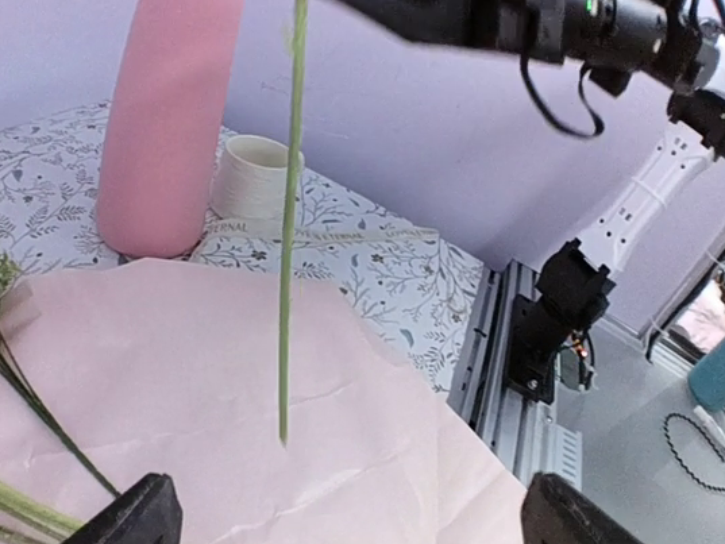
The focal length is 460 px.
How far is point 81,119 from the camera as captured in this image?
609 mm

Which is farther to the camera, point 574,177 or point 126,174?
point 574,177

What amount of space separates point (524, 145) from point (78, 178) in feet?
2.099

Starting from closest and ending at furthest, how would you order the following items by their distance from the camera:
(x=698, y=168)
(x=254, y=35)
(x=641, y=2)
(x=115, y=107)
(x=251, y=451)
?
(x=641, y=2) < (x=251, y=451) < (x=115, y=107) < (x=698, y=168) < (x=254, y=35)

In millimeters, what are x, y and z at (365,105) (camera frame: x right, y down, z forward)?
(5, -274, 725)

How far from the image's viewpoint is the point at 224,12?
319 mm

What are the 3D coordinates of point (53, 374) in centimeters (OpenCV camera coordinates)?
(-23.7, 8.0, 29.3)

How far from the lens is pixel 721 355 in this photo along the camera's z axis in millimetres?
602

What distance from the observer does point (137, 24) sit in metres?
0.311

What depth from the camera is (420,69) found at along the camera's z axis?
67.0 centimetres

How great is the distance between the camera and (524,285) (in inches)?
27.61

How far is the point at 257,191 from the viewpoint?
1.688ft

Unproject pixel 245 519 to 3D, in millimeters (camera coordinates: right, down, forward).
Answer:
(-80, 172, 281)

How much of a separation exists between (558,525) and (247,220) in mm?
500

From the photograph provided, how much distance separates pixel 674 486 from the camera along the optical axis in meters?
0.452

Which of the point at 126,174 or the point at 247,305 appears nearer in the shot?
the point at 126,174

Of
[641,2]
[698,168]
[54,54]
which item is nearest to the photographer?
[641,2]

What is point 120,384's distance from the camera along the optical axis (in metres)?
0.320

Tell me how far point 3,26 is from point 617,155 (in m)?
0.908

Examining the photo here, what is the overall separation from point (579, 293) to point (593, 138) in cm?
29.8

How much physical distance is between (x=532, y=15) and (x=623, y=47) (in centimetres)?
8.3

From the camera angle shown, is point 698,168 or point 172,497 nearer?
point 172,497

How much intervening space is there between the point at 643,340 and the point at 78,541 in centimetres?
84.8
